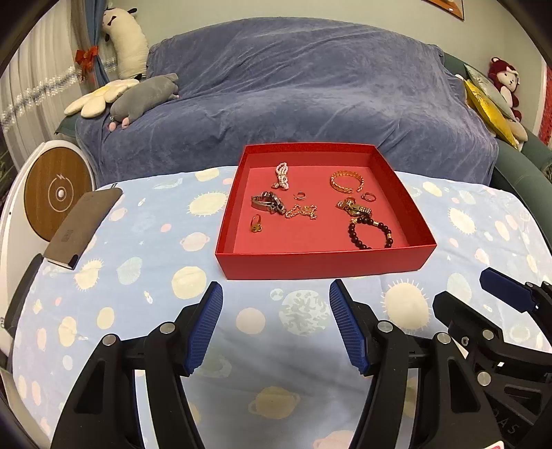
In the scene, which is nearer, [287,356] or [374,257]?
[287,356]

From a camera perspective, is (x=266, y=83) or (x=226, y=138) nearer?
(x=226, y=138)

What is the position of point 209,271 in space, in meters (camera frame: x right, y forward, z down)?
(-0.081, 0.243, 0.047)

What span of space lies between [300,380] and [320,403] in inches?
1.18

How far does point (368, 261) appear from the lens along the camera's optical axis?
205 mm

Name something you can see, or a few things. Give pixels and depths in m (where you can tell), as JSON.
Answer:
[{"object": "silver link bracelet", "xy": [268, 203]}, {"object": "gold watch", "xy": [354, 208], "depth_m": 0.291}, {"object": "gold chain", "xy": [301, 211]}, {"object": "pearl bracelet", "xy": [282, 175]}, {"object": "red tray", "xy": [324, 264], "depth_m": 0.209}, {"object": "worktop", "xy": [145, 242], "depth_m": 0.279}]

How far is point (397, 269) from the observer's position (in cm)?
22.1

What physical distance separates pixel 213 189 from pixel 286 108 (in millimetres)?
529

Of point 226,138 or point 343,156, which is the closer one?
point 343,156

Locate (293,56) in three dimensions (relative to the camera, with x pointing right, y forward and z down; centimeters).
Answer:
(8.2, 83.2, -91.4)

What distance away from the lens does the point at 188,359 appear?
2.43 inches

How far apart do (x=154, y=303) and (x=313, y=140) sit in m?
0.72

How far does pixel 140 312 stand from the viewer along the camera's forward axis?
205 millimetres

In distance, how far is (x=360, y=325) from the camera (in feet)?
0.25

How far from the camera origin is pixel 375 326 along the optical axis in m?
0.07

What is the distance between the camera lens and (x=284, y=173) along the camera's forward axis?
353 millimetres

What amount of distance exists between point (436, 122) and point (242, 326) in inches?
40.94

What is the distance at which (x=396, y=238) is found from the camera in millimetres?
259
